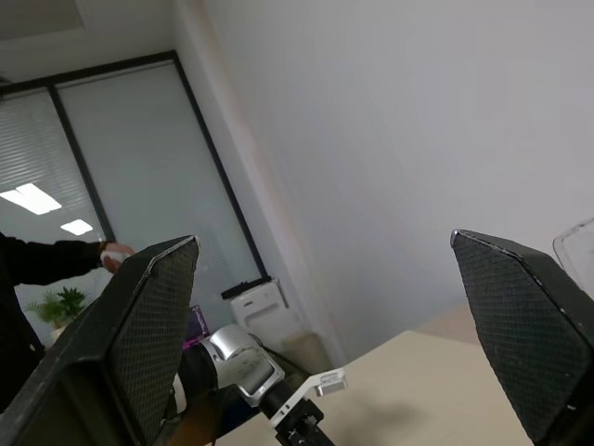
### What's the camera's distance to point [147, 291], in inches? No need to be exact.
3

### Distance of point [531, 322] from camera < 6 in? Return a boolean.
true

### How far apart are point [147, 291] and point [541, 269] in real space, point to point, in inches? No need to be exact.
3

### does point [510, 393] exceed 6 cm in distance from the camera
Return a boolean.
true

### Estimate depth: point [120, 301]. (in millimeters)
64

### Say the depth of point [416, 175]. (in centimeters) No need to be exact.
89

